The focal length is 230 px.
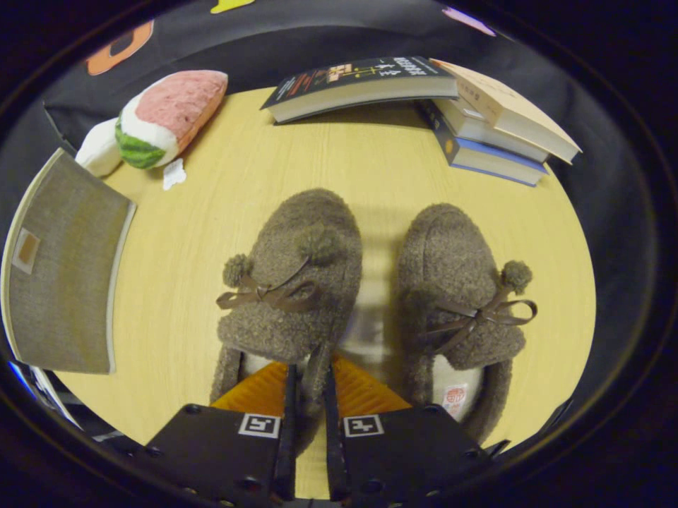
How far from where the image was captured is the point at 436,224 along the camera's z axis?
0.136 metres

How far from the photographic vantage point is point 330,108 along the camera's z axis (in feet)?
0.763

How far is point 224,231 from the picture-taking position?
0.647 feet

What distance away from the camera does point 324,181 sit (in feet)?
0.723

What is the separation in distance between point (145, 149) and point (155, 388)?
310mm

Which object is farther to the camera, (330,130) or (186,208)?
(330,130)

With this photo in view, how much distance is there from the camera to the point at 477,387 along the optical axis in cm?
12.5

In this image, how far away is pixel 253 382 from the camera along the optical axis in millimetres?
92

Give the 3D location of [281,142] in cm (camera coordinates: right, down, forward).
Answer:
(-7.0, -16.3, 25.0)

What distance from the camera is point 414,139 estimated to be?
253 mm

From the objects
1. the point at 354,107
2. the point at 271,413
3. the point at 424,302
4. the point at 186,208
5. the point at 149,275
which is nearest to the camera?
the point at 271,413

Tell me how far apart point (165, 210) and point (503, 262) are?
1.251 ft

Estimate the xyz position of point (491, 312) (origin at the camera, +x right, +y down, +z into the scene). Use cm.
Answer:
(7.8, 3.3, 9.3)

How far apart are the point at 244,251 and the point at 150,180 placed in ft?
0.825

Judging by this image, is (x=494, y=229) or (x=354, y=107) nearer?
(x=494, y=229)

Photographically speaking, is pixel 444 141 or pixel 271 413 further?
pixel 444 141

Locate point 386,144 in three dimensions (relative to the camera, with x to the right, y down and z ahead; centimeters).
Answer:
(6.2, -15.4, 24.6)

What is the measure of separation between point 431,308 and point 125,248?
0.333 m

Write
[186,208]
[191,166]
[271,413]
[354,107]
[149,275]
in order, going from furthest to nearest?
[354,107] > [191,166] > [186,208] > [149,275] > [271,413]

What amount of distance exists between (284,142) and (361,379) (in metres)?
0.290

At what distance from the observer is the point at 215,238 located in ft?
0.637

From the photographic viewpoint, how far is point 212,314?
161 millimetres

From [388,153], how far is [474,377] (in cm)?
27.5
